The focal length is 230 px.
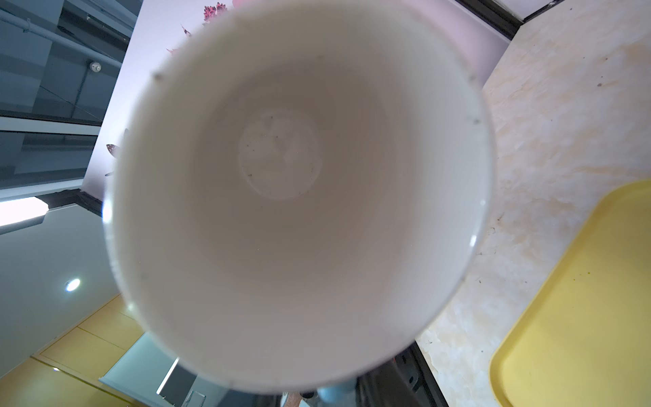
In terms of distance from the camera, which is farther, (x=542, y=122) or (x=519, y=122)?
(x=519, y=122)

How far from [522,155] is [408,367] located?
404mm

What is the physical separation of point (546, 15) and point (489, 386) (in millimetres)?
712

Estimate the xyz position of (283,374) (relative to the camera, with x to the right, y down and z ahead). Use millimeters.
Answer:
(-9, 45, 61)

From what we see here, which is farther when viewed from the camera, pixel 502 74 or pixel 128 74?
pixel 128 74

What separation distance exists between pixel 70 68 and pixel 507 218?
3.272 m

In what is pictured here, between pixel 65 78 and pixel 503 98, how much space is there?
322.4cm

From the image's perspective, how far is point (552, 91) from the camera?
40.3cm

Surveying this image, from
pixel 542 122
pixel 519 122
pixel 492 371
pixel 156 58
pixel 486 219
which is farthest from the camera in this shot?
pixel 156 58

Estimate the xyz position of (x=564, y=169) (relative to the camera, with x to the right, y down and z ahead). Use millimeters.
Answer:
(352, -35, 323)

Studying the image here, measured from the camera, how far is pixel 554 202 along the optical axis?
0.315 meters

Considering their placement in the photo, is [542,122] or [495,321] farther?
[542,122]

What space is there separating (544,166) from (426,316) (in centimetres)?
44.1

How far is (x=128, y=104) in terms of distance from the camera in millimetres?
673

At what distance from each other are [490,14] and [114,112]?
1.080m

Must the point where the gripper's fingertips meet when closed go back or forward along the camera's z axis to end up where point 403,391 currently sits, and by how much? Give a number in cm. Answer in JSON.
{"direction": "back", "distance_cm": 3.6}

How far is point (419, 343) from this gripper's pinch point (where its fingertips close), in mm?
416

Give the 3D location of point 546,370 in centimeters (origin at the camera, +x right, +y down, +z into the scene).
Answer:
(24.3, 17.3, 24.2)

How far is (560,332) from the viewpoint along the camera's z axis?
0.245 metres

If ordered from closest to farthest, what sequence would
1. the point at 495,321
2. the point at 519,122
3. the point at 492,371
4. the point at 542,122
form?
1. the point at 492,371
2. the point at 495,321
3. the point at 542,122
4. the point at 519,122

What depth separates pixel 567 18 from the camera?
1.482 ft

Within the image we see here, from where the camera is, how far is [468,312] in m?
0.355

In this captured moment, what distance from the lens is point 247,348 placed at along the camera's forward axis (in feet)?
0.207

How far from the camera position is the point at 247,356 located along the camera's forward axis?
0.203 feet

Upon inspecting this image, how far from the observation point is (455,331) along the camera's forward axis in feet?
1.181

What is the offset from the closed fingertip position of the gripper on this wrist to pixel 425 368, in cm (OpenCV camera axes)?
(17.8, 21.6, 28.1)

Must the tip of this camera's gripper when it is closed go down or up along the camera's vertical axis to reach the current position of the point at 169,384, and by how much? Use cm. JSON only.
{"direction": "down", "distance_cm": 47.6}
